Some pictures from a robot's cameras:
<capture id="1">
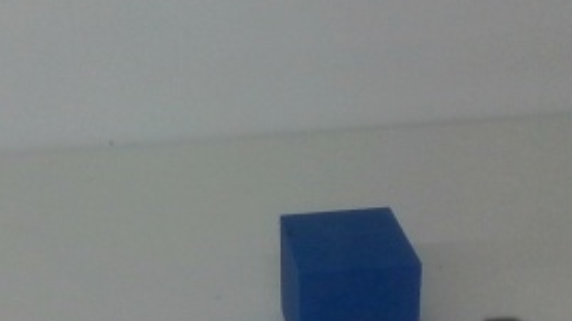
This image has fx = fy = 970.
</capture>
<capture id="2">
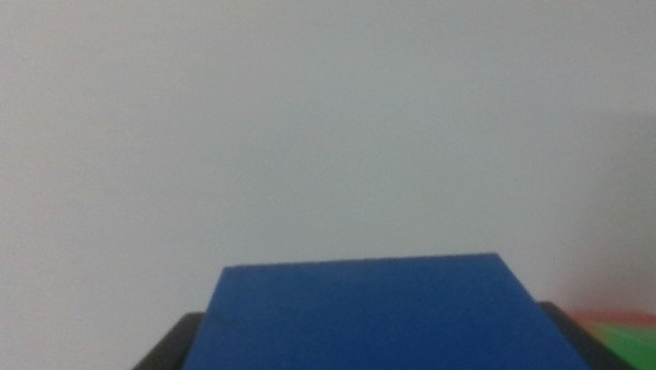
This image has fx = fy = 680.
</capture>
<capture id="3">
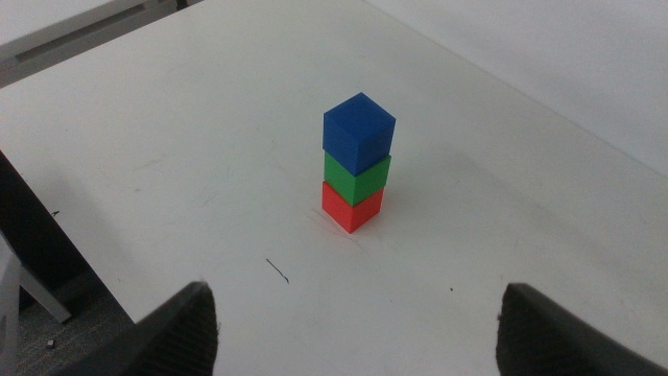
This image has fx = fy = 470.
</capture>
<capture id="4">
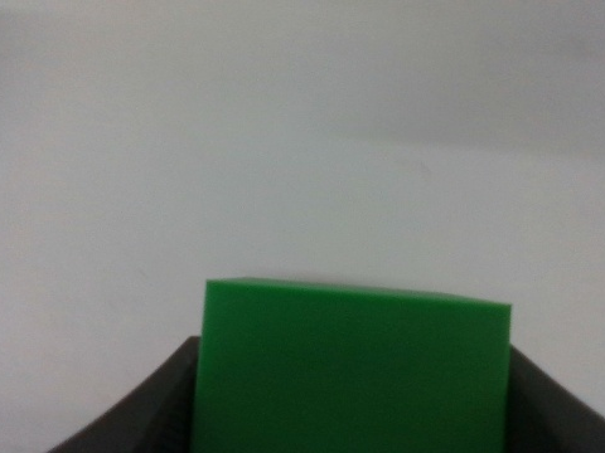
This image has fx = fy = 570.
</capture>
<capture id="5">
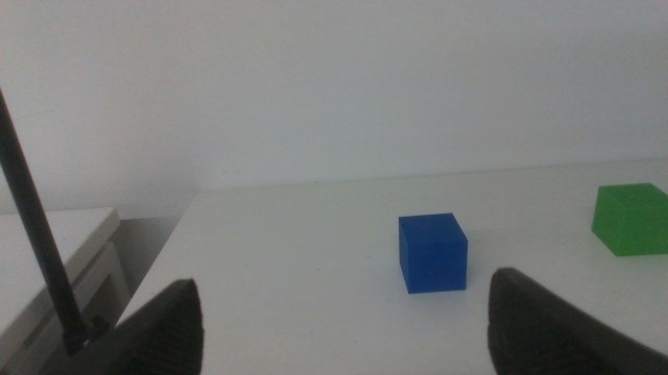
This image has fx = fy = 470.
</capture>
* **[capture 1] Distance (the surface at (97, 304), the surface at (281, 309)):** 92 mm
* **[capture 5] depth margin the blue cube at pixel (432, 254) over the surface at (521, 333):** 305 mm
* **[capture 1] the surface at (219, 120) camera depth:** 657 mm
